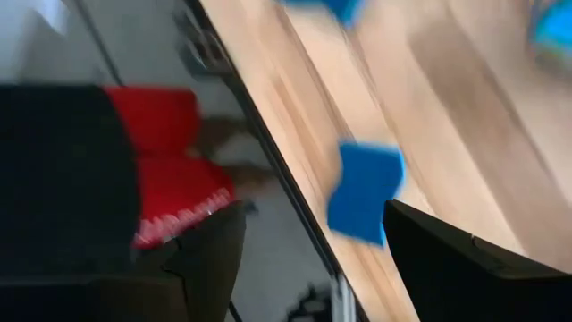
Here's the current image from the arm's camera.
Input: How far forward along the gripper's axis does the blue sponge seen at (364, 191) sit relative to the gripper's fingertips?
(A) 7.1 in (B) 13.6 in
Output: (A)
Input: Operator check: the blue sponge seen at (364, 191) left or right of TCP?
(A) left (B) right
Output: (B)
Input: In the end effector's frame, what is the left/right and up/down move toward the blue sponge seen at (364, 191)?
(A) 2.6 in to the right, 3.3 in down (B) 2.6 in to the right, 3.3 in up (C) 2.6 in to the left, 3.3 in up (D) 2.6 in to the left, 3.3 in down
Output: (A)
